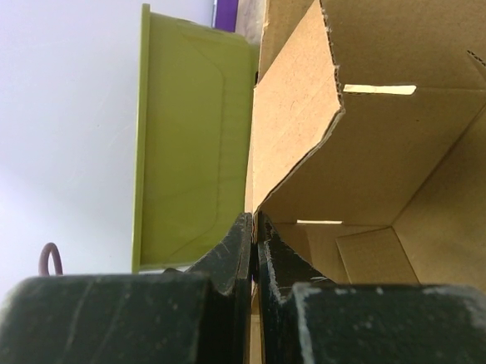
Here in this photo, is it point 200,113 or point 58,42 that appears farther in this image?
point 58,42

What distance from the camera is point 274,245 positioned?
102 mm

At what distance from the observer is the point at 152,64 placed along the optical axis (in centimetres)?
39.8

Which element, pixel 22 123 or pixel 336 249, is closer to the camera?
pixel 336 249

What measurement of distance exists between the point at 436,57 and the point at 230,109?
0.329 meters

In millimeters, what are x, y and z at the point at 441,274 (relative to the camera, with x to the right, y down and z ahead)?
(116, 54, 184)

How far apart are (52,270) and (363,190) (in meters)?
0.650

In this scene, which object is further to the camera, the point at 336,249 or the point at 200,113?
the point at 200,113

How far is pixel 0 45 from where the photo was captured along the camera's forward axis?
1.899 ft

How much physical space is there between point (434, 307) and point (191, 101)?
41.5 cm

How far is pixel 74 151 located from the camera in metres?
0.633

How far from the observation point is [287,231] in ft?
0.691

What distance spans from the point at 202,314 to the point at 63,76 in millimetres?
694

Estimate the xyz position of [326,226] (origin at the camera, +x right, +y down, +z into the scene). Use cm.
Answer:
(5.6, 3.0, 21.9)

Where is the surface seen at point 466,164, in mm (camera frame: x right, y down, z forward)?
(117, -9, 165)

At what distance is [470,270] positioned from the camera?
0.166 metres

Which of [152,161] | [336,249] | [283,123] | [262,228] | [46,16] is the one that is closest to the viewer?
[283,123]

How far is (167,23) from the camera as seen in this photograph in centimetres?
41.0

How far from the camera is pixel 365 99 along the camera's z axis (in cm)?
14.5

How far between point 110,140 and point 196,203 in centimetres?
30.6

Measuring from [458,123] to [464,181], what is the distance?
3.1 cm

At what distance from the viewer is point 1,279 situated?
2.061 ft

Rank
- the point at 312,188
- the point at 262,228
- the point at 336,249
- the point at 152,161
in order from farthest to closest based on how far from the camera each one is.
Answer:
the point at 152,161 → the point at 336,249 → the point at 312,188 → the point at 262,228
